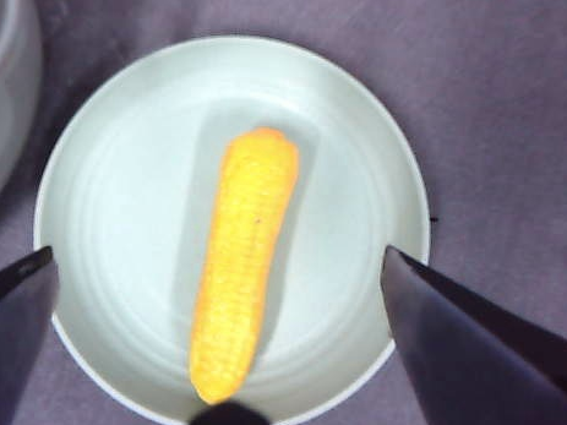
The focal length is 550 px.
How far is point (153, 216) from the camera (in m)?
0.310
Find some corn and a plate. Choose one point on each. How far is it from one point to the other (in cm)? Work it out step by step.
Corn: pixel (241, 260), depth: about 26.4 cm
Plate: pixel (125, 180), depth: about 31.5 cm
Difference in the image plane: about 7.4 cm
Depth difference = 31.5 - 26.4 = 5.1 cm
Total distance = sqrt(difference in the image plane^2 + depth difference^2) = sqrt(7.4^2 + 5.1^2) = 9.0 cm
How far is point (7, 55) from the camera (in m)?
0.211
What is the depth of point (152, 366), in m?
0.290
